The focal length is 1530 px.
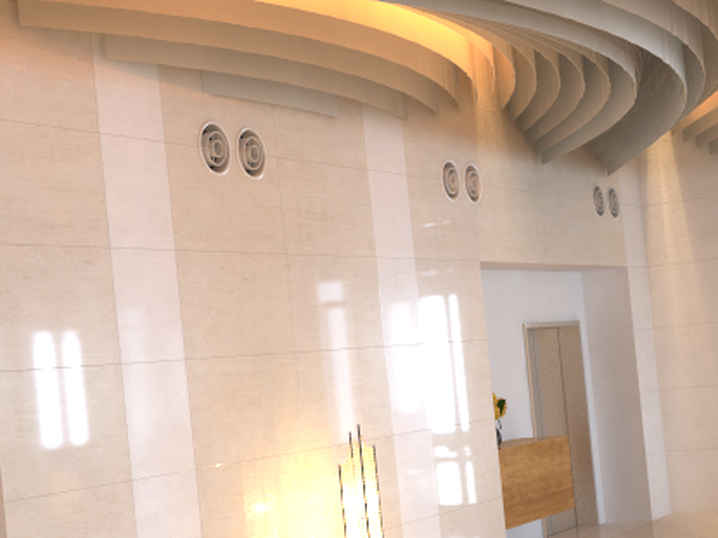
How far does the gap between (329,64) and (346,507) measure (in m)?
2.85

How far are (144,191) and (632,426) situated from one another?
26.7 ft

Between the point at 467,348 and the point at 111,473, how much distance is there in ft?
15.0

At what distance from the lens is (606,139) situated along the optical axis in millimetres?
14461

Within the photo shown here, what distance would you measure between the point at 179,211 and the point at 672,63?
3.24 meters

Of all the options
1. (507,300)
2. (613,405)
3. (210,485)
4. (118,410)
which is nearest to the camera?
(118,410)

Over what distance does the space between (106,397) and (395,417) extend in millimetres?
3248

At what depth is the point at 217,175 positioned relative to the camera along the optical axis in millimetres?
9528

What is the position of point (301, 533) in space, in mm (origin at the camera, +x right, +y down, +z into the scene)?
(-371, 1719, 9884)

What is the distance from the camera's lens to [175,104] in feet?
30.4

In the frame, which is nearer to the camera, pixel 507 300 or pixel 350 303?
pixel 350 303

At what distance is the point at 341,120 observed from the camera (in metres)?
11.0

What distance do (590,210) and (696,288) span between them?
5.71 ft

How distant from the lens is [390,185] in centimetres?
1148

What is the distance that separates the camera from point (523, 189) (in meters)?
13.6

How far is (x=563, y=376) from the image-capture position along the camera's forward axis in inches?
621

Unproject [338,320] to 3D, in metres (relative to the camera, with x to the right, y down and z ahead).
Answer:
(-0.14, 0.36, 10.60)

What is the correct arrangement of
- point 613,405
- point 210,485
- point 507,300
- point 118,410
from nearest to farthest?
point 118,410 < point 210,485 < point 507,300 < point 613,405

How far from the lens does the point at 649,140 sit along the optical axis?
1340 cm

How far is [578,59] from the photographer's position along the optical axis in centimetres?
1047

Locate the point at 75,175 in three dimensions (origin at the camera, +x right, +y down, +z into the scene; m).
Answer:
(-1.54, -0.50, 8.38)

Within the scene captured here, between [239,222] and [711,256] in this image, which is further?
[711,256]

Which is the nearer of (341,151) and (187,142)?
(187,142)
